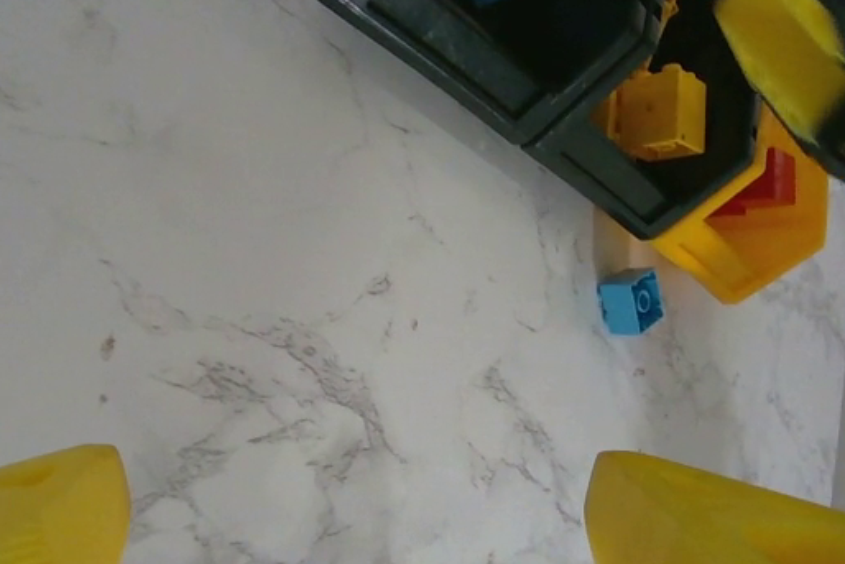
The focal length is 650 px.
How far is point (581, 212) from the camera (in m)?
0.373
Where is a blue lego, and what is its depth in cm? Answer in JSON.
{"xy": [628, 296], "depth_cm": 36.4}
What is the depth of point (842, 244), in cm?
68.3
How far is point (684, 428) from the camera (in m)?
0.450
